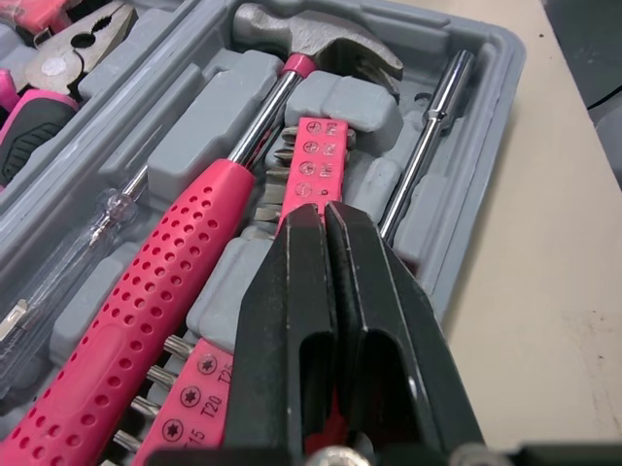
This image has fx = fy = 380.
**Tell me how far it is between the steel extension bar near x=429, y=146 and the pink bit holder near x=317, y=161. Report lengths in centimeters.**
About 4.0 centimeters

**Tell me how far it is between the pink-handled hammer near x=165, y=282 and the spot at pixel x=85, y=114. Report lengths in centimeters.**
About 7.8 centimeters

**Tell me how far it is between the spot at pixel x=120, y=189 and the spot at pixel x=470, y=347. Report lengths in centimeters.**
About 12.0 centimeters

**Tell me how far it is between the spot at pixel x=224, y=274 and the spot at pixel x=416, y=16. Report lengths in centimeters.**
About 12.3 centimeters

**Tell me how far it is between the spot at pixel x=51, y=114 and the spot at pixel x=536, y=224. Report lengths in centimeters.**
About 17.8 centimeters

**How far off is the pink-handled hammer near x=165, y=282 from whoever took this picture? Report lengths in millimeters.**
About 105 millimeters

